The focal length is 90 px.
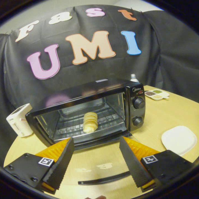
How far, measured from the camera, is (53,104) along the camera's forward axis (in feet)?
0.604

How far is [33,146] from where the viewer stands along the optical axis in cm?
28.0

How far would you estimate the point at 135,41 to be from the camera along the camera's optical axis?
24.73 inches

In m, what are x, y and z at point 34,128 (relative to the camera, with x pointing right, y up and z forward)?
(-0.167, -0.085, 0.177)

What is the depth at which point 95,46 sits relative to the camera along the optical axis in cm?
59.1

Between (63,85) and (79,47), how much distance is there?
0.366 meters

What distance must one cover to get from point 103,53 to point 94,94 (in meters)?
0.592

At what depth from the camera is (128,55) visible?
0.677 meters

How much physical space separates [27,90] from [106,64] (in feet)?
2.420

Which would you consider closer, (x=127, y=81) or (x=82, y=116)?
(x=127, y=81)

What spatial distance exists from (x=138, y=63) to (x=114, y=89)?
708 millimetres

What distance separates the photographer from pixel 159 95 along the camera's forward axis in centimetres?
50.1

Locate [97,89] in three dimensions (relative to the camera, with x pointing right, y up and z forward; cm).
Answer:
(-0.4, 3.0, 23.4)

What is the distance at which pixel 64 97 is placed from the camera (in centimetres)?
22.1

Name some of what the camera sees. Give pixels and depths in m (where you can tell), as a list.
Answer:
- wooden table (167, 116): 0.323 m
- pale ridged bread roll (90, 122): 0.253 m
- white toaster-like appliance (19, 120)
- white square plate (178, 139)
- black toaster oven (111, 91): 0.205 m

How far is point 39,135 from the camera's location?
0.612 ft

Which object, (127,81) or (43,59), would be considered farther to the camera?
(43,59)

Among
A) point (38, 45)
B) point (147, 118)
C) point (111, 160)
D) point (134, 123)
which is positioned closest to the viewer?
point (111, 160)
